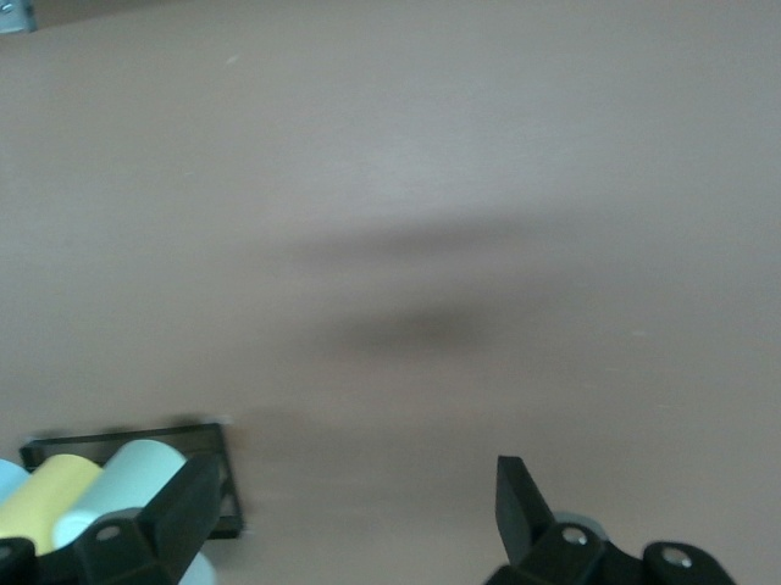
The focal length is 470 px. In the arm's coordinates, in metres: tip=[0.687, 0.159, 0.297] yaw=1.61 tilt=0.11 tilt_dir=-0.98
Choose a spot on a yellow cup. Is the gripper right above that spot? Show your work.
Yellow cup: at (31, 512)
Where the gripper would land: (407, 304)
Offset right in the picture ≈ -0.286 m
Offset up in the picture ≈ -0.141 m
Picture right, in the arm's axes = (cos(yaw), sin(yaw)) = (cos(1.61), sin(1.61)) = (-0.039, 0.999)
Picture up, in the arm's axes = (-sin(yaw), cos(yaw)) = (-0.999, -0.039)
Move = offset right × picture right + offset up × picture up = -0.286 × (-0.039, 0.999) + (-0.141) × (-0.999, -0.039) = (0.152, -0.280) m
Goal = tip + move = (0.687, 0.159) + (0.152, -0.280) = (0.839, -0.121) m
Length of the move = √(0.152² + (-0.280)²) = 0.319 m
Lined up (within 0.02 m)? 0.319 ≥ 0.02, so no
